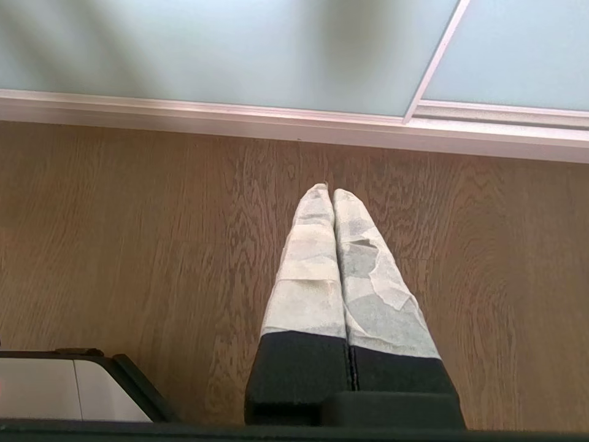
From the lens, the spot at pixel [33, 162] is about 0.75 m away.
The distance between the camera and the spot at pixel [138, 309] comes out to 0.68 m.
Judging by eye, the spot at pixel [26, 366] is 0.42 m from the camera.
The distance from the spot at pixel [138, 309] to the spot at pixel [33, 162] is 0.36 m.
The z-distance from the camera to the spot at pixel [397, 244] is 0.72 m.
